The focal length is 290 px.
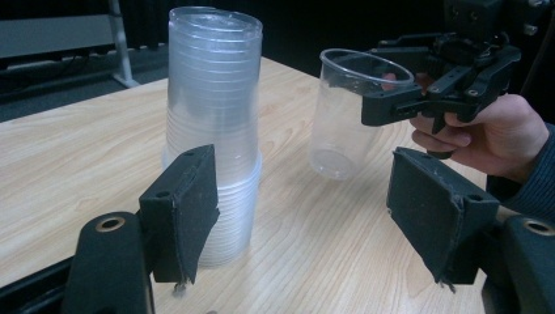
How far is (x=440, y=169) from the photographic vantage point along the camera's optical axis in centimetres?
8.4

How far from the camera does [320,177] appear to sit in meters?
0.352

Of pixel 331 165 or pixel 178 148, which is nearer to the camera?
pixel 178 148

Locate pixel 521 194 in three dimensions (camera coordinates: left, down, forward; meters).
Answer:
(-0.223, 0.034, 0.257)

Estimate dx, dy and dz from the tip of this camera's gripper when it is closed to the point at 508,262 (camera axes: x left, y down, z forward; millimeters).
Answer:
(-39, 15, -54)

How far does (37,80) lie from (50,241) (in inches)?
71.89

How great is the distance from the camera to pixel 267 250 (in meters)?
0.256

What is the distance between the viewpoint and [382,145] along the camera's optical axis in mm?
434

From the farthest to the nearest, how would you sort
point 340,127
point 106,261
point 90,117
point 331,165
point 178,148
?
point 90,117 → point 331,165 → point 340,127 → point 178,148 → point 106,261

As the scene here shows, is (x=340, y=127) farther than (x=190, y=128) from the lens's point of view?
Yes

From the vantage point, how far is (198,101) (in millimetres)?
157

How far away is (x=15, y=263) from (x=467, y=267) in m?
0.290

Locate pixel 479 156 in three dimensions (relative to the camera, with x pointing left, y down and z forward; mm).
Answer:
(-193, -1, 269)

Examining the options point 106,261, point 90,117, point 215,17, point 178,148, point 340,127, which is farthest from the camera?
point 90,117

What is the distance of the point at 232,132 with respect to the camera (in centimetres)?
17.2

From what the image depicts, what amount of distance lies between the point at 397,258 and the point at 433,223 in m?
0.219

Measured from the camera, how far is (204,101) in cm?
15.7

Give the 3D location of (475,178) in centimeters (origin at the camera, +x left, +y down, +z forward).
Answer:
(-28.1, 3.0, 39.9)

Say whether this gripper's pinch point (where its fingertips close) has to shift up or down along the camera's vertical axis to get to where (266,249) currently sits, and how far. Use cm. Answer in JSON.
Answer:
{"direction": "down", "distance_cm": 7.6}

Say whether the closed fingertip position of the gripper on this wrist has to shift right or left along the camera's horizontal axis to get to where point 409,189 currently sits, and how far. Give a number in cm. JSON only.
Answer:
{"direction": "right", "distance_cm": 3.2}

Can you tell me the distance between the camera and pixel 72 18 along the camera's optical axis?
1.350 metres

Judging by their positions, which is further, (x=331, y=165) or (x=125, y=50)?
(x=125, y=50)

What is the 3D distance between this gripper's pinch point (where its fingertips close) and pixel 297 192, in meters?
0.212

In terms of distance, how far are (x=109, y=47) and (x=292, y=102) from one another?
1.946 metres

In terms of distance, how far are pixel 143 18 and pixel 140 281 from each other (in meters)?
2.445

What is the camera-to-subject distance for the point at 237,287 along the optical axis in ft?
0.739

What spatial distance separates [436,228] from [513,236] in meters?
0.019
